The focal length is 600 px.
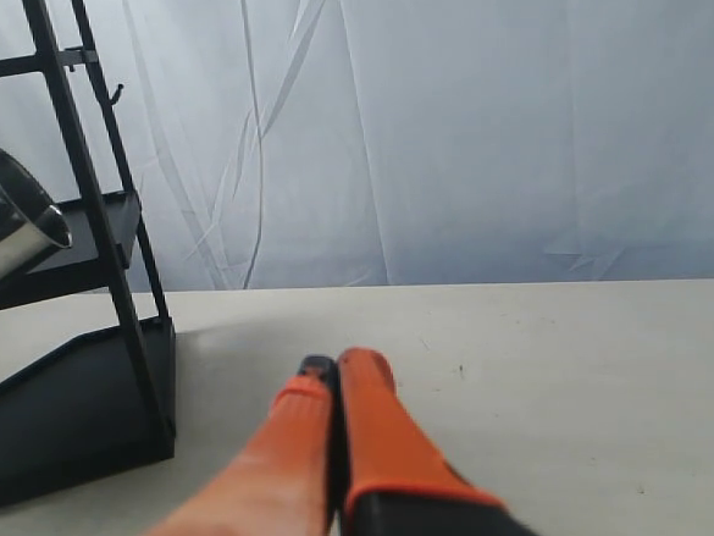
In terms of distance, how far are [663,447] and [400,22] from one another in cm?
51.0

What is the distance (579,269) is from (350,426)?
71.8cm

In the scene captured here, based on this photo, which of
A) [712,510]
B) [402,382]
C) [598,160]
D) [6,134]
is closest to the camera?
[712,510]

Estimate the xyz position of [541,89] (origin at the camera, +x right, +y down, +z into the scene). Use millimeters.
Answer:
(208, -201, 678)

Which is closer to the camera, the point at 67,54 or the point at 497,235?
the point at 67,54

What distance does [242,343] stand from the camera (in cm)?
66.4

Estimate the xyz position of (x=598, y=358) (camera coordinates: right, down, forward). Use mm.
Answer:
(211, 78, 539)

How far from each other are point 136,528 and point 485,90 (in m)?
0.560

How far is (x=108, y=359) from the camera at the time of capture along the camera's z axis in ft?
2.170

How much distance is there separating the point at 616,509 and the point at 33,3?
1.582 ft

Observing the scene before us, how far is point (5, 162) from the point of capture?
39.6cm

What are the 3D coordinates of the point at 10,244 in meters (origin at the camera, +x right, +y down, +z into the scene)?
(-0.216, -0.015, 0.373)

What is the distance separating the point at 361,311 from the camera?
0.690 m

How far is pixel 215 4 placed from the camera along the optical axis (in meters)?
0.748

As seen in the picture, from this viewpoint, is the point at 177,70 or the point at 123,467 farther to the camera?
the point at 177,70

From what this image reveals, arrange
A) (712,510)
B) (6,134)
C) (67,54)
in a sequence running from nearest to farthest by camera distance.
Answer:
1. (712,510)
2. (67,54)
3. (6,134)

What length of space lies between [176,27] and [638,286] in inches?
25.37

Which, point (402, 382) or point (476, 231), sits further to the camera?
point (476, 231)

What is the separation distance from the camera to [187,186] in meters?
0.883

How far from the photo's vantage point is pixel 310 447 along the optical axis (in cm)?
8.2

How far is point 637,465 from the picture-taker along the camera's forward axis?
420 mm

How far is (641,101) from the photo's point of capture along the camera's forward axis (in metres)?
0.654

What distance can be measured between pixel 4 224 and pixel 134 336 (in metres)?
0.135
